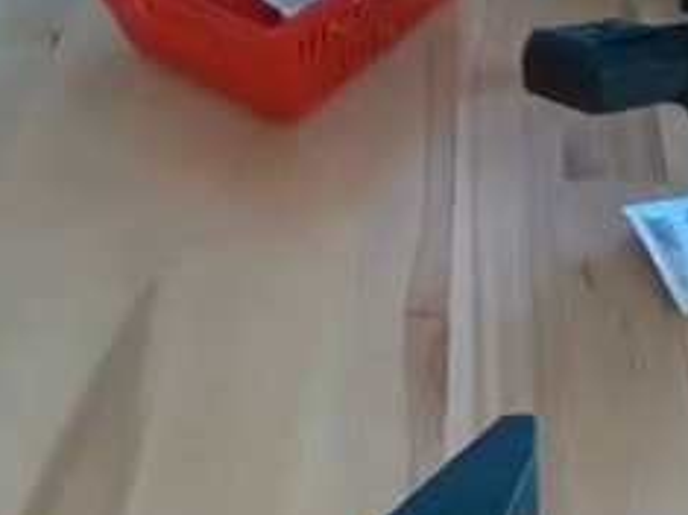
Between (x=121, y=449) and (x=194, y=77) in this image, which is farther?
(x=194, y=77)

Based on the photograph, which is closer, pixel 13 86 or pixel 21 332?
pixel 21 332

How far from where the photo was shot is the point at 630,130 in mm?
399

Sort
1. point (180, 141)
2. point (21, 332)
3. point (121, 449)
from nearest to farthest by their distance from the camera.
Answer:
point (121, 449)
point (21, 332)
point (180, 141)

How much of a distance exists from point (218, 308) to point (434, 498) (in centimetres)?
27.3

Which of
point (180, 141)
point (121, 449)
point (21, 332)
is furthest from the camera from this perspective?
point (180, 141)

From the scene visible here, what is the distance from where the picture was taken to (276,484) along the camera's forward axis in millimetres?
302

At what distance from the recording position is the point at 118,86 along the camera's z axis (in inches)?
17.05

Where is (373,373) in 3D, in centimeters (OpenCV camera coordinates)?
(1.1, 3.9, 32.7)

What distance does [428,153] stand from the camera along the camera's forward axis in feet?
1.300

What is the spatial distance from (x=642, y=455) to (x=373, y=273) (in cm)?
11.9

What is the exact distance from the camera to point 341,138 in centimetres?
40.4

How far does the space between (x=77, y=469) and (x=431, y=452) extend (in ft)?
0.355

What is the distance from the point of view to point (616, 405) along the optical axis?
0.310 meters

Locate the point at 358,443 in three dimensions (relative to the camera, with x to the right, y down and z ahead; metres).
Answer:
(0.006, 0.060, 0.309)

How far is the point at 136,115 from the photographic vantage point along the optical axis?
1.377 feet

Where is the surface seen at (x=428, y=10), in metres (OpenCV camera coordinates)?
(0.042, -0.118, 0.457)

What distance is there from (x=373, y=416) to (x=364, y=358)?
0.024 m

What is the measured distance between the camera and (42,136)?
41.4 centimetres

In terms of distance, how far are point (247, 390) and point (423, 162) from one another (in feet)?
0.405

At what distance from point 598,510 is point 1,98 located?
0.298m

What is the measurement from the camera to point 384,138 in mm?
403

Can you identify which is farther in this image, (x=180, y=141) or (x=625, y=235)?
(x=180, y=141)
